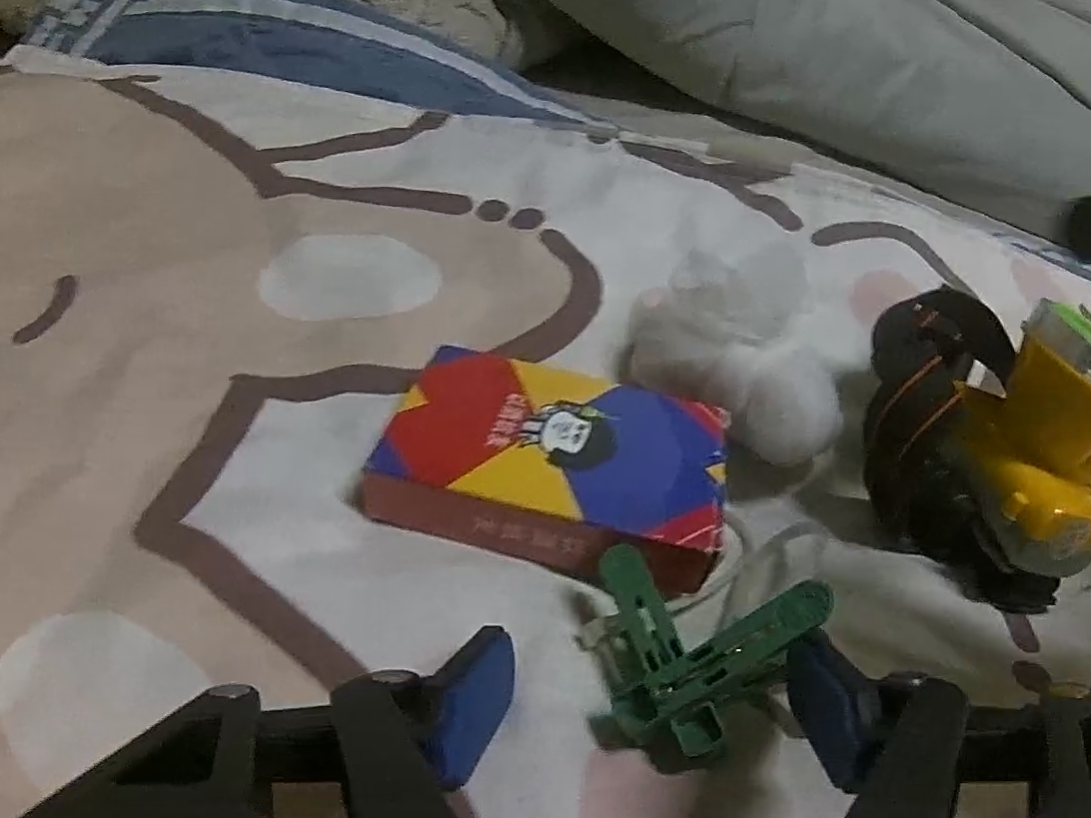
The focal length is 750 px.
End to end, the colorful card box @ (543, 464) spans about 3.6in.
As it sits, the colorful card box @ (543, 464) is 0.6in tall.
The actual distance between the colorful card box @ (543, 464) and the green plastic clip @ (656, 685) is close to 2.5in.
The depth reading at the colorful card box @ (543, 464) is 7.4in.
